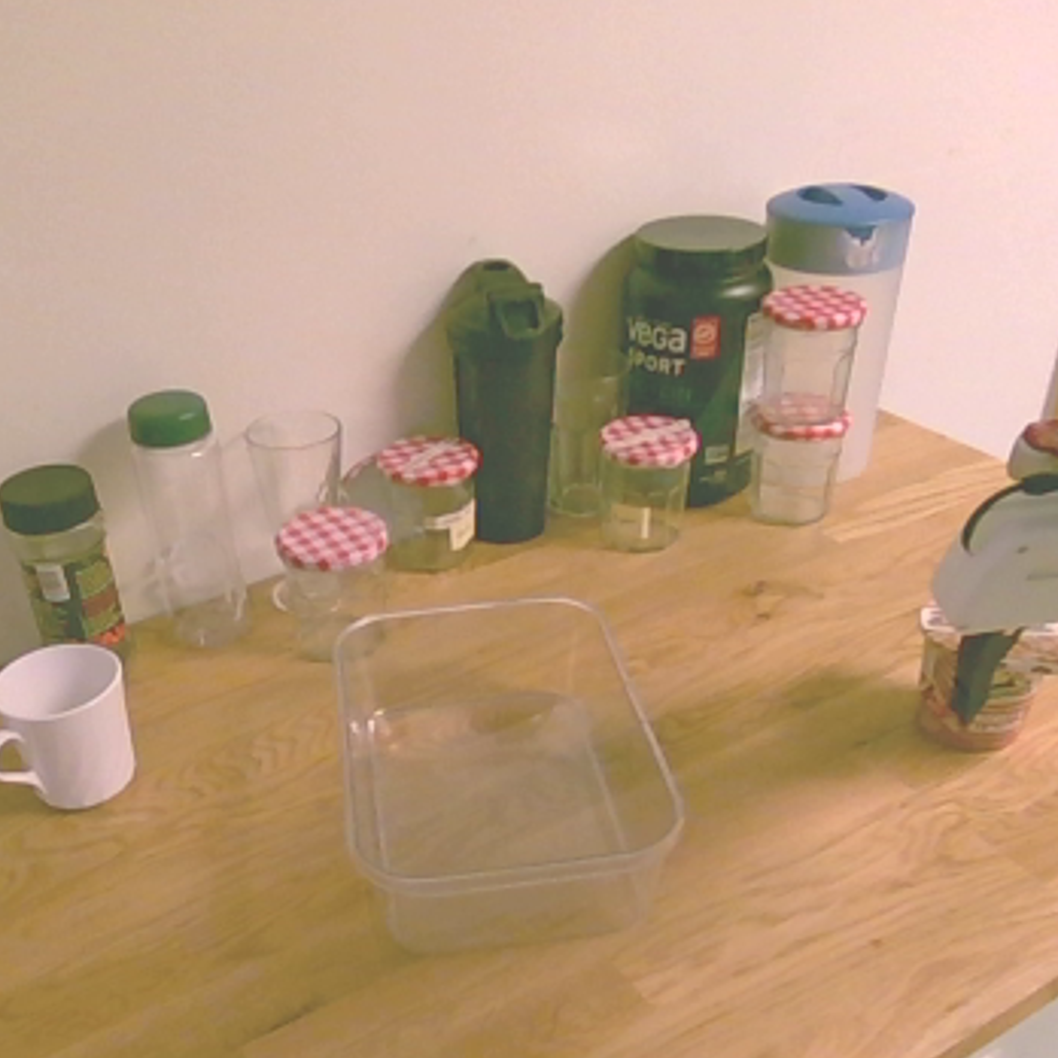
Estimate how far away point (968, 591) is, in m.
0.631
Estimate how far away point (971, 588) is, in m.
0.629
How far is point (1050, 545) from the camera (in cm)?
61.2
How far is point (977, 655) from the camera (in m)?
0.700
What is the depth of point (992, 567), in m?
0.618
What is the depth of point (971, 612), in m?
0.642
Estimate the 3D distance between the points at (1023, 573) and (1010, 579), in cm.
0.6
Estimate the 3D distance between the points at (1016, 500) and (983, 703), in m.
0.160
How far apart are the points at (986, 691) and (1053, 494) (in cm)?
14.5
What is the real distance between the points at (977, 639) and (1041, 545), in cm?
9.6
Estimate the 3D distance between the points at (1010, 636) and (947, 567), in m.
0.068
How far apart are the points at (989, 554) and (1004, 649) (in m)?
0.092
